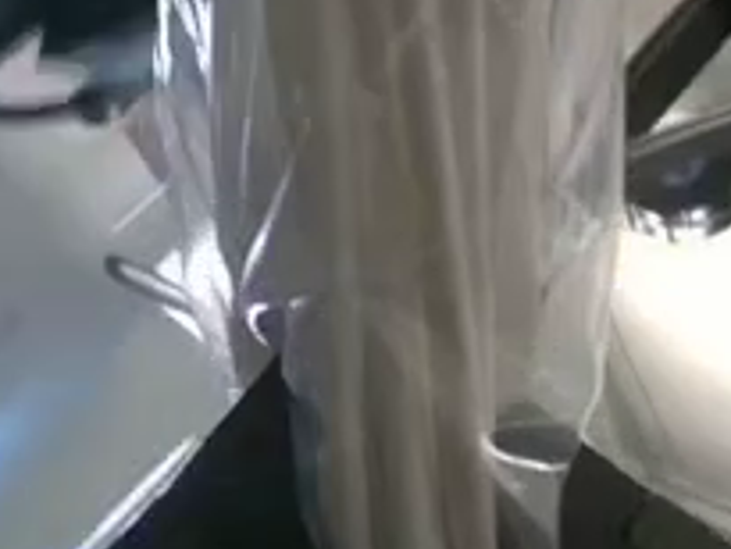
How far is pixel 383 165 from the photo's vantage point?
7.0 centimetres

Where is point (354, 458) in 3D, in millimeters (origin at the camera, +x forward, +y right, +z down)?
(72, -1, 11)

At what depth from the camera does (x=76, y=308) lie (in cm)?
480.7

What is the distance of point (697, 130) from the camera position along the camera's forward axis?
29.03 inches

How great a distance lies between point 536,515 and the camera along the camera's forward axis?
2.89 inches

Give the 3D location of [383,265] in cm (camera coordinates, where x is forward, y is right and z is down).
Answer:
(7.1, 0.1, -0.1)

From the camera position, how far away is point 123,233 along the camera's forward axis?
4985mm

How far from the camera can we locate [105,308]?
4882 mm

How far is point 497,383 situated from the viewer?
75 mm

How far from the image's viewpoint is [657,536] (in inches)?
2.80

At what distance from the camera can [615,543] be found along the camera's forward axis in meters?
0.070

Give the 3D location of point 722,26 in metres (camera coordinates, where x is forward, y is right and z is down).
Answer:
(0.814, 0.246, -0.173)
